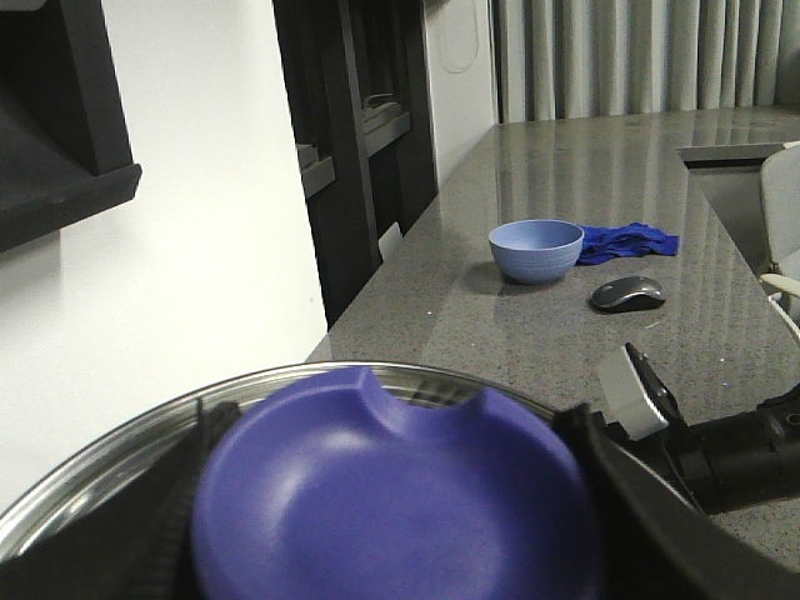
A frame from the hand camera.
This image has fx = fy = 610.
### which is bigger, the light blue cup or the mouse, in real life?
the light blue cup

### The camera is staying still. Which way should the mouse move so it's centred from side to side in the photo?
left

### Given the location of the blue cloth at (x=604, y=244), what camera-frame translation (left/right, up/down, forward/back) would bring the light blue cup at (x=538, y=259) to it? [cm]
right 13.6 cm, up 2.7 cm and forward 11.9 cm

